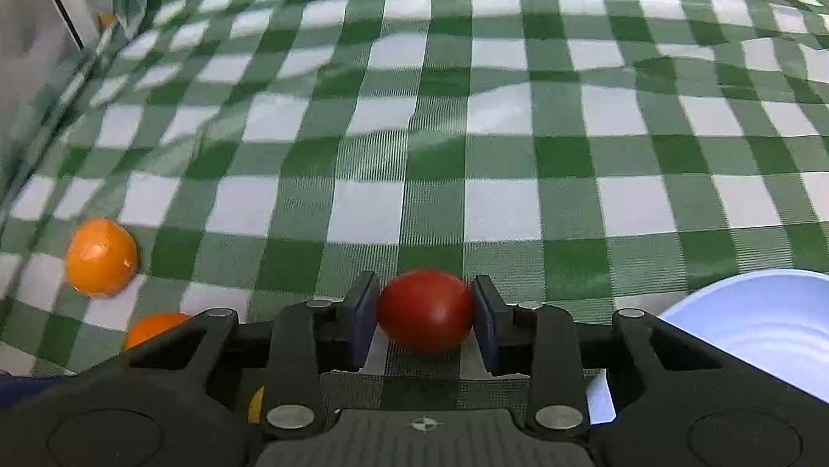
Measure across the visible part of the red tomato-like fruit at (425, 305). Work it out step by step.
Real span ≈ 2.6 cm
Edge pixels: (425, 269), (425, 353)
Apparent span = 353 − 269 = 84 px
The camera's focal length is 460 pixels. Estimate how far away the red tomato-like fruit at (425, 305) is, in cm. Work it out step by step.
Depth = focal length × real span / apparent span = 460 × 2.6 / 84 = 14.2 cm
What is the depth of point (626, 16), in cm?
28.2
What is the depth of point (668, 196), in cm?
19.3
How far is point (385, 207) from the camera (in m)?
0.209
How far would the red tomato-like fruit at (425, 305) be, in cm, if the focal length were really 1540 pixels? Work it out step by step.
Depth = focal length × real span / apparent span = 1540 × 2.6 / 84 = 47.7 cm
